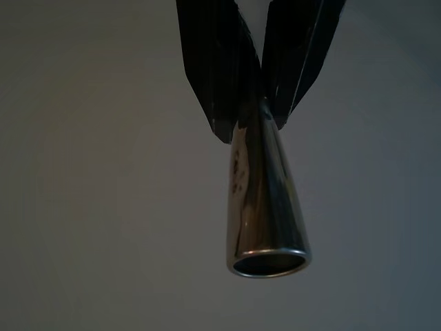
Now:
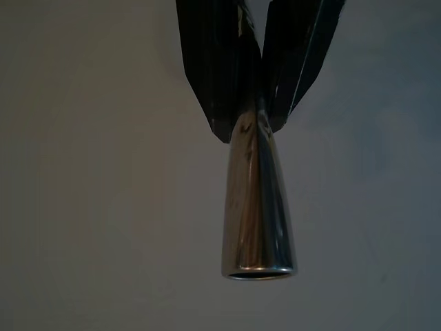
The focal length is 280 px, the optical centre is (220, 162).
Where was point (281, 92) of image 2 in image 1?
on the gripper
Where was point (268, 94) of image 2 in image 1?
on the gripper
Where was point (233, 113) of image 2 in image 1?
on the gripper
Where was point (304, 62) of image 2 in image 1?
on the gripper
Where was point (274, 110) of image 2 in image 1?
on the gripper
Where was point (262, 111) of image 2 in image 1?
on the gripper
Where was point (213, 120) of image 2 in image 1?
on the gripper
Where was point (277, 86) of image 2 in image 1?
on the gripper
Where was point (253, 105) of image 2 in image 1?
on the gripper
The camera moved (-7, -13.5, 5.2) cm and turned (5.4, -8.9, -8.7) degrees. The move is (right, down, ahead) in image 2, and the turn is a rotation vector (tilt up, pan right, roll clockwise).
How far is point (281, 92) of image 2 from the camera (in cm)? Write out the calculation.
In image 1: it moves with the camera, so can't triangulate
Depth by eye ≈ 7.7 cm
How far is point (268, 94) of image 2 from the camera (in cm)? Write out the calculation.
In image 1: it moves with the camera, so can't triangulate
Depth by eye ≈ 7.8 cm
